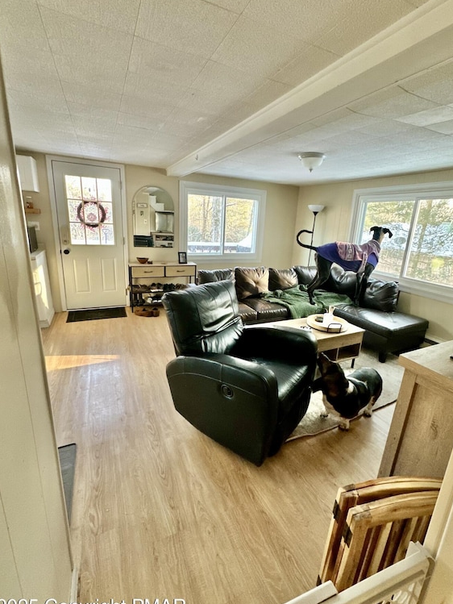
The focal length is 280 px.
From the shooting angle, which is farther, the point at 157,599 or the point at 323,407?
the point at 323,407

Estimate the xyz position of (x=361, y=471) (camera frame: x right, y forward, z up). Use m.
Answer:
(0.85, 1.72, -1.05)

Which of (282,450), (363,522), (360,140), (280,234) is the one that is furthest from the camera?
(280,234)

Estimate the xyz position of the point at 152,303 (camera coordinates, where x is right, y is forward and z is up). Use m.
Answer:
(-1.24, 4.74, -0.01)

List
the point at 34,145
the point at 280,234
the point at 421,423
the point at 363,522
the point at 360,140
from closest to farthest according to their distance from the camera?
the point at 363,522
the point at 421,423
the point at 360,140
the point at 34,145
the point at 280,234

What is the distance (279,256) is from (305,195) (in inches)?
52.6

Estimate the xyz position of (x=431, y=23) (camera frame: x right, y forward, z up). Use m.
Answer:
(0.72, 0.90, 0.97)

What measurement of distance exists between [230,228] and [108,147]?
2527 millimetres

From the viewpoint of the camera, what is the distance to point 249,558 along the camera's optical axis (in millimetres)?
1281

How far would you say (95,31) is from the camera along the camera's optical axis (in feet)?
3.87

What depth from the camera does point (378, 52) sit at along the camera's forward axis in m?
1.08

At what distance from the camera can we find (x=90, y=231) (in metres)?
4.24

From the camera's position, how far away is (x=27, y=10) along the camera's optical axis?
1080mm

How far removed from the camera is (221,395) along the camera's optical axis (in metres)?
1.66

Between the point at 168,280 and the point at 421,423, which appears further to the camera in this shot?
the point at 168,280

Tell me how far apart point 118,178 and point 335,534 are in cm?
466

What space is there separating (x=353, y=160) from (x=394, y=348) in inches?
87.4

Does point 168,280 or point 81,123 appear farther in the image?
point 168,280

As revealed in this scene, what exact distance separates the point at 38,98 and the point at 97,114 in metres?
0.38

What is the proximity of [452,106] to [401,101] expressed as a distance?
32cm

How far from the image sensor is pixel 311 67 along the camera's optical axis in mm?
1307

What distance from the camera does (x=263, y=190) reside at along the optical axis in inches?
206

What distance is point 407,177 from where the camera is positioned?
3628 mm
